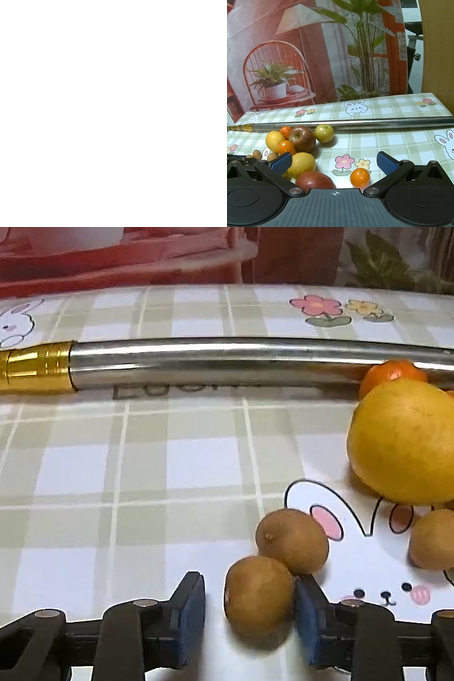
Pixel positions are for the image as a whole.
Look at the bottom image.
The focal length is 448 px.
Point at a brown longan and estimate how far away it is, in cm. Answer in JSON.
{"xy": [259, 595], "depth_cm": 14.3}
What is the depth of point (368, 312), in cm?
33.3
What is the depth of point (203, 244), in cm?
49.1
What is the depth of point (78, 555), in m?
0.18
